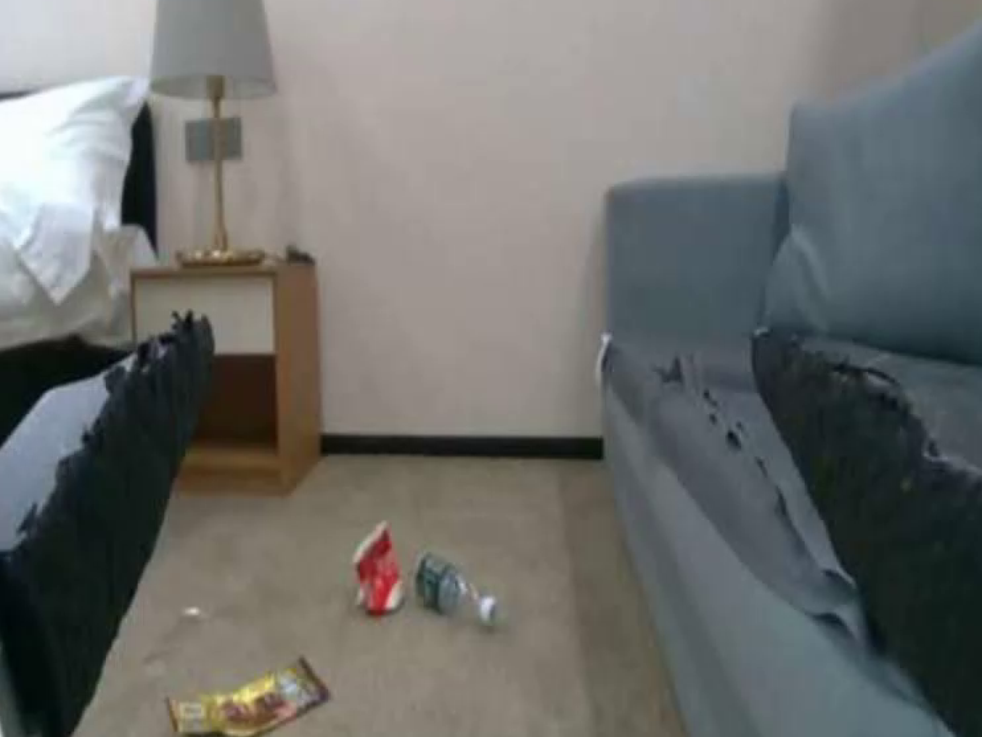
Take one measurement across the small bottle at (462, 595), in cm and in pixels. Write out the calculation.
Physical size: about 15.7 cm
Edges: (414, 572), (497, 613)
Size in pixels = sqrt((497 - 414)^2 + (613 - 572)^2) = 93 px
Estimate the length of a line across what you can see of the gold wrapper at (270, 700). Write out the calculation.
Physical size: about 20.5 cm
Edges: (175, 730), (324, 684)
Size in pixels = sqrt((324 - 175)^2 + (730 - 684)^2) = 156 px
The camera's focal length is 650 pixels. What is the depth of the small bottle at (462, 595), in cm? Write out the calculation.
Depth = focal length * physical size / size in pixels = 650 * 15.7 / 93 = 109.7 cm
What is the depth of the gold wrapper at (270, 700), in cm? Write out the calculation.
Depth = focal length * physical size / size in pixels = 650 * 20.5 / 156 = 85.4 cm
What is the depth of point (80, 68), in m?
1.98
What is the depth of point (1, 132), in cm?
176.8
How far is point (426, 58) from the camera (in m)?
1.83
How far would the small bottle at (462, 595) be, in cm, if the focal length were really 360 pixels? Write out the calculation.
Depth = focal length * physical size / size in pixels = 360 * 15.7 / 93 = 60.8 cm
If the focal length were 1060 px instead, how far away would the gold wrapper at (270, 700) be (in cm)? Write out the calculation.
Depth = focal length * physical size / size in pixels = 1060 * 20.5 / 156 = 139.3 cm
